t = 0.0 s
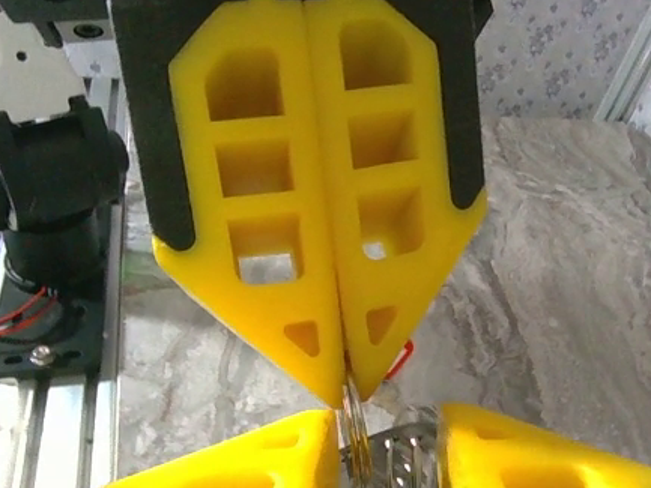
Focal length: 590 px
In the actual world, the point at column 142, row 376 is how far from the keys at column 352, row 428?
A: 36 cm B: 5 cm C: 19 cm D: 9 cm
A
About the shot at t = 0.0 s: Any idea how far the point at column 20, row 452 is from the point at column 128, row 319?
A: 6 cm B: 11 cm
B
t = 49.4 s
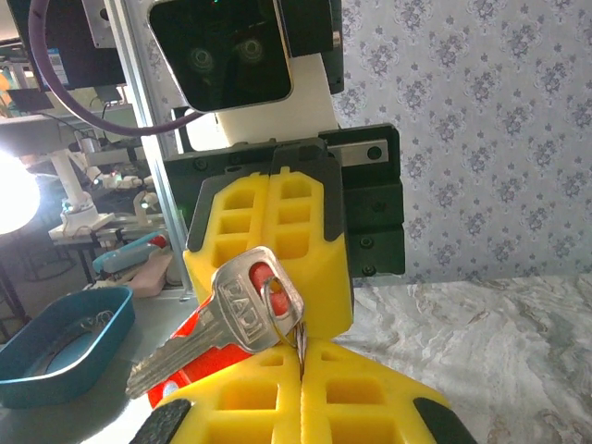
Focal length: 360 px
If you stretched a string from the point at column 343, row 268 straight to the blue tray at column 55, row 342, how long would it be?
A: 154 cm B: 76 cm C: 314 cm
B
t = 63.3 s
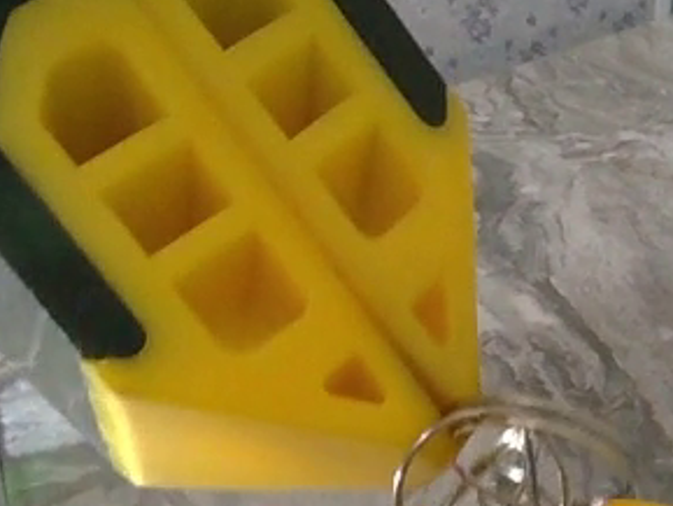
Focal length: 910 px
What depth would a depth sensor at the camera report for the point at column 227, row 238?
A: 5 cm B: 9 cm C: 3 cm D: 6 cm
B
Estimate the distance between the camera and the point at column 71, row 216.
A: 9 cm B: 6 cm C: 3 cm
A
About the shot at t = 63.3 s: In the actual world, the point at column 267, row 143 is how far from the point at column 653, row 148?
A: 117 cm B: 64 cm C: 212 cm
B
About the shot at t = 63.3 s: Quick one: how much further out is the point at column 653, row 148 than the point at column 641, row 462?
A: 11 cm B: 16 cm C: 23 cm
C
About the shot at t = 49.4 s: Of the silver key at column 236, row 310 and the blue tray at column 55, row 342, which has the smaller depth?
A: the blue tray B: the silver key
B
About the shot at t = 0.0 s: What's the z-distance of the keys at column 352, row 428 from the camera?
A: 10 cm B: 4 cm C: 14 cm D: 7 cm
A
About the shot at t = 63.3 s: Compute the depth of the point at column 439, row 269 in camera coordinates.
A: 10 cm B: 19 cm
A
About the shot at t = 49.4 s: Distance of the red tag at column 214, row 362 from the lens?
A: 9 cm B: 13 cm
A
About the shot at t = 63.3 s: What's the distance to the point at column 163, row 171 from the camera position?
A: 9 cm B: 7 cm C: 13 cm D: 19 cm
A
